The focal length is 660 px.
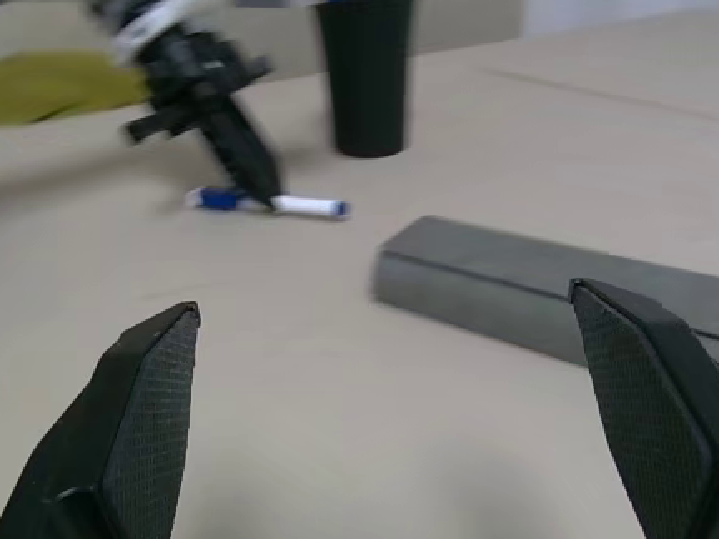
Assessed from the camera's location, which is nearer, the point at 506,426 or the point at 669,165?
the point at 506,426

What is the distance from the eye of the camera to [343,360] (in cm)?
28.3

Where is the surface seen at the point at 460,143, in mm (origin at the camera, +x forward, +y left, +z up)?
(511, -78, 97)

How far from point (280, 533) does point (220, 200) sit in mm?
255

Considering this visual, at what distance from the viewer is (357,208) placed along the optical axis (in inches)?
16.44

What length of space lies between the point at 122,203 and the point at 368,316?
216mm

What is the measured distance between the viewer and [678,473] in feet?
0.28

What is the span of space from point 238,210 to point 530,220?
18.1 cm

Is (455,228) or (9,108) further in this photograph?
(9,108)

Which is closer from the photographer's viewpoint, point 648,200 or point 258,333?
point 258,333

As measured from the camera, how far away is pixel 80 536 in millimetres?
80

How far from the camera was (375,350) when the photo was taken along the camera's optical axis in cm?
28.7

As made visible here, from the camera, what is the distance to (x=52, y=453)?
3.32 inches

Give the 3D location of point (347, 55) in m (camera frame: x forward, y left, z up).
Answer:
(0.451, 0.009, 0.147)

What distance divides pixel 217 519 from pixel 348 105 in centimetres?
33.1

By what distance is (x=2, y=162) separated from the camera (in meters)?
0.52

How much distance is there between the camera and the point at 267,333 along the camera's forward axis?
302 mm

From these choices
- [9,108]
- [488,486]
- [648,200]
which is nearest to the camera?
[488,486]

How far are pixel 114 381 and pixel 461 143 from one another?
17.53 inches

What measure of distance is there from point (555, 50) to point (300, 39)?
445 millimetres

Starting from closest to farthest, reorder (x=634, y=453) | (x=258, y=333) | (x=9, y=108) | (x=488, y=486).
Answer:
(x=634, y=453) → (x=488, y=486) → (x=258, y=333) → (x=9, y=108)

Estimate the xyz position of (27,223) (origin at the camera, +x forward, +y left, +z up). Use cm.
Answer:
(41.1, 21.3, 3.0)

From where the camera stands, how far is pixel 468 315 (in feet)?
0.93
